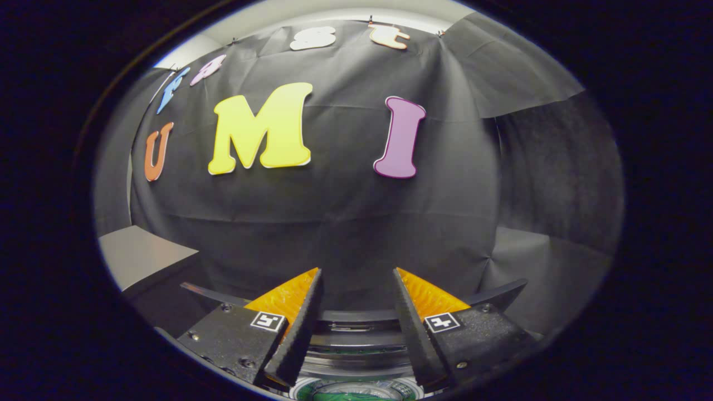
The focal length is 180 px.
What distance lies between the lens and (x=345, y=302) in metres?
0.538

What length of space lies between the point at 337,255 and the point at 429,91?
0.696 metres

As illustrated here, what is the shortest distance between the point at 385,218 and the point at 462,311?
0.459 meters

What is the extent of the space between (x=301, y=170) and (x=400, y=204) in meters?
0.306

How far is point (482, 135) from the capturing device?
0.458 meters

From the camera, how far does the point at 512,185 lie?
16.52 inches

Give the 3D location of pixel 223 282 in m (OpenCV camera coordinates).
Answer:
(-0.542, 0.358, 0.471)

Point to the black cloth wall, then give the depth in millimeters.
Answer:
[345, 223], 513 millimeters

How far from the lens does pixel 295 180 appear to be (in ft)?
1.559

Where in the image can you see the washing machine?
[357, 356]

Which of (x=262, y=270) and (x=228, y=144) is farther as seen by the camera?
(x=262, y=270)

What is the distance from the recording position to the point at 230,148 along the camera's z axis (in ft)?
1.379

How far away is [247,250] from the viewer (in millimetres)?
481

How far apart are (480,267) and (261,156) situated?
801 mm

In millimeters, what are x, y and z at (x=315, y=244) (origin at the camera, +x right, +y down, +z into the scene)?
(-137, 142, 510)

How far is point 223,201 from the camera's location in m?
0.449

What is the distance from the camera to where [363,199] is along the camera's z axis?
0.509 meters

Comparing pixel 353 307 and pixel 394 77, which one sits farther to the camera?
pixel 353 307
